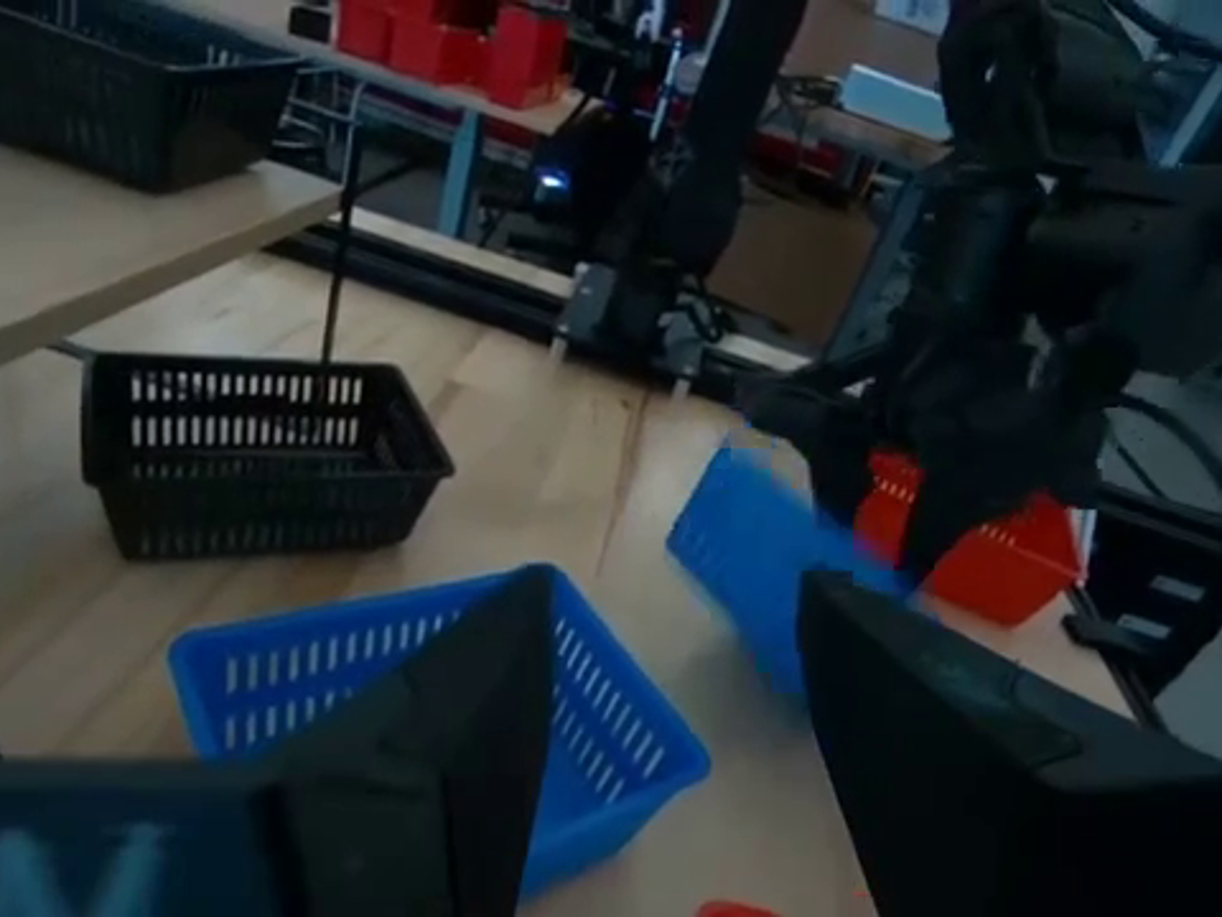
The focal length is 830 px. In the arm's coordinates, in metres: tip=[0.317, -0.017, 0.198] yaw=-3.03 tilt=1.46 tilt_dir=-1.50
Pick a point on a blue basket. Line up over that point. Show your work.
Blue basket: at (271, 671)
Going straight down, the gripper lands: below the image
Offset right in the image ≈ -0.087 m
Offset up in the image ≈ 0.140 m
Image right, in the arm's axes = (cos(yaw), sin(yaw)) = (cos(-3.03), sin(-3.03)) = (-0.994, -0.111)
Image up, in the arm's axes = (-sin(yaw), cos(yaw)) = (0.111, -0.994)
Move = offset right × image right + offset up × image up = -0.087 × (-0.994, -0.111) + 0.140 × (0.111, -0.994) = (0.102, -0.130) m
Target = tip + move = (0.317, -0.017) + (0.102, -0.130) = (0.419, -0.147) m
Length of the move = √(0.102² + (-0.130)²) = 0.165 m
Already lined up (within 0.02 m)? 0.165 ≥ 0.02, so no
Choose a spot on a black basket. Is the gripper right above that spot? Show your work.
Black basket: at (108, 85)
Going straight down, the gripper lands: below the image
Offset right in the image ≈ -0.208 m
Offset up in the image ≈ 0.249 m
Image right, in the arm's axes = (cos(yaw), sin(yaw)) = (cos(-3.03), sin(-3.03)) = (-0.994, -0.111)
Image up, in the arm's axes = (-sin(yaw), cos(yaw)) = (0.111, -0.994)
Move = offset right × image right + offset up × image up = -0.208 × (-0.994, -0.111) + 0.249 × (0.111, -0.994) = (0.234, -0.224) m
Target = tip + move = (0.317, -0.017) + (0.234, -0.224) = (0.551, -0.241) m
Length of the move = √(0.234² + (-0.224)²) = 0.324 m
Lined up (within 0.02 m)? 0.324 ≥ 0.02, so no
